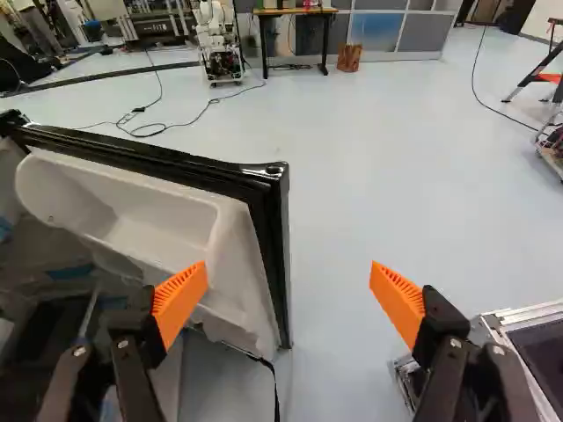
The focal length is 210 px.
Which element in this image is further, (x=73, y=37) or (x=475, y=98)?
(x=73, y=37)

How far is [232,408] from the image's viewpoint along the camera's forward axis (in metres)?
0.672

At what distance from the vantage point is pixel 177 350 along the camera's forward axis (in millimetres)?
687

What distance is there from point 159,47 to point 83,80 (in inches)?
86.87

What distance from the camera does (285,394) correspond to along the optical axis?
70.0 cm

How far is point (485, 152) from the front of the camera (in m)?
1.705

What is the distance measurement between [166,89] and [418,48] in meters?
3.923

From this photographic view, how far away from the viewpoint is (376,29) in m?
3.115

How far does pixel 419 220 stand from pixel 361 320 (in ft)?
2.371

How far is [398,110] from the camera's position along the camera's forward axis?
2.242 meters

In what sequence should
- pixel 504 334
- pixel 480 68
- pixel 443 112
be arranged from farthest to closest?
pixel 480 68
pixel 443 112
pixel 504 334

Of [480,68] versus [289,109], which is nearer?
[289,109]

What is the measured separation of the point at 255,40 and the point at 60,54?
14.941ft

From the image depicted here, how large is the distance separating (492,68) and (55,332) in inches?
212.44

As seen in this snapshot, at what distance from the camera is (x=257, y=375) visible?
730 mm

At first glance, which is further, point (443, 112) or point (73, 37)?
point (73, 37)

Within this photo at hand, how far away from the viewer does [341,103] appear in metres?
2.372

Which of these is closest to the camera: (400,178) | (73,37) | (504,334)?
(504,334)

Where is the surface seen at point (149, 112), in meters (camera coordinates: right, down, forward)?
(-1.572, -1.199, 2.312)

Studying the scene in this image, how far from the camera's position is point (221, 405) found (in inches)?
26.61

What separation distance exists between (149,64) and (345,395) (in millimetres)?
5197

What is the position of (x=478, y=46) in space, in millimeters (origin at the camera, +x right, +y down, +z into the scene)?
(3911, -3604, 4173)

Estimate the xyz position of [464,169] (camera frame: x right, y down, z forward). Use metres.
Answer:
(1.305, -0.379, 1.562)
